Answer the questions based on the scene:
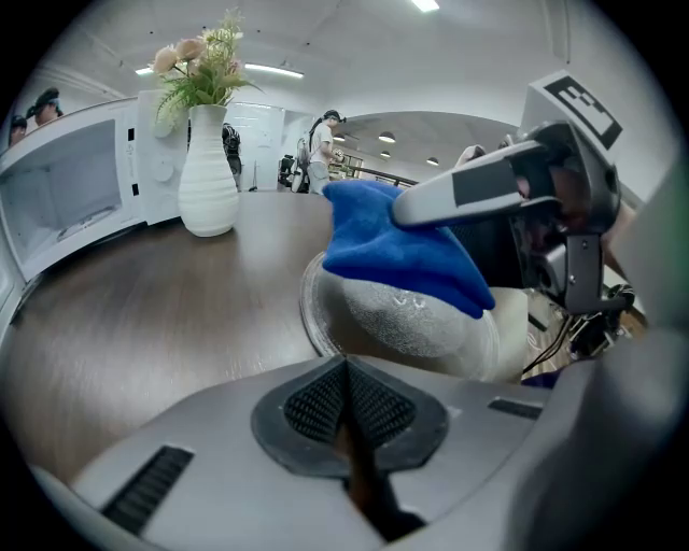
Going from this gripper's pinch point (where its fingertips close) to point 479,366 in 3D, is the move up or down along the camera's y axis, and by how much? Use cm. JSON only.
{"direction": "down", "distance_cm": 4.1}

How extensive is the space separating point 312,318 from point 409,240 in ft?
0.338

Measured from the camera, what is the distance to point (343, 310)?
15.9 cm

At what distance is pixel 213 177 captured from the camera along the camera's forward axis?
181 mm

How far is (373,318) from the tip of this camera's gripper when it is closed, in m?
0.054

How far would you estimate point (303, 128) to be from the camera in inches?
144.43

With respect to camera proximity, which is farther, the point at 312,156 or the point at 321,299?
the point at 312,156

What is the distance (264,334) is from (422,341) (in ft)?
0.482

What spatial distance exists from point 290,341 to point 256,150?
5092 mm

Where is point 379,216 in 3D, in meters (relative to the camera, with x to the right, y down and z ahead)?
(0.026, -0.041, 0.108)

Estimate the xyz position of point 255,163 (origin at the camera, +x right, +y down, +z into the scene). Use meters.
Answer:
(-2.274, -2.952, 3.464)

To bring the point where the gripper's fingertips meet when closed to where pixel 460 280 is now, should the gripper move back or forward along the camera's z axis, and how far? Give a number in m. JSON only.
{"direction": "back", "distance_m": 0.020}

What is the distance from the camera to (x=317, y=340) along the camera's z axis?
128mm

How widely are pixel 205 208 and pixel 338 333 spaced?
0.258m

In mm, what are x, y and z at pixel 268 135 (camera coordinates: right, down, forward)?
(-1952, -3718, 3279)

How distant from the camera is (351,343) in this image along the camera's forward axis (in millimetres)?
131

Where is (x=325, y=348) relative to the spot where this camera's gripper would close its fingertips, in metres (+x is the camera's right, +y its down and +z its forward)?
(-0.021, 0.005, 0.013)

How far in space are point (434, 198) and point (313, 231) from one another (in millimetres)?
261

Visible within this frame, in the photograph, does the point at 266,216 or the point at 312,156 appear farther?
the point at 312,156

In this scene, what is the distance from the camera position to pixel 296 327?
0.453ft

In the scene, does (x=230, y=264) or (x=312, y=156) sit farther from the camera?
(x=312, y=156)

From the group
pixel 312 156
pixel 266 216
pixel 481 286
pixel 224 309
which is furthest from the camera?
pixel 312 156

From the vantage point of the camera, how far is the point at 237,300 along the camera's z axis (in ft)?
0.475

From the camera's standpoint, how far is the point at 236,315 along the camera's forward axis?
13.2 cm

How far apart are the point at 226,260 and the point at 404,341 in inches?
9.13

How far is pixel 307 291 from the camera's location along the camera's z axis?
0.552 ft

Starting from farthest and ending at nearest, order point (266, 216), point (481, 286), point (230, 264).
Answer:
point (266, 216) → point (230, 264) → point (481, 286)
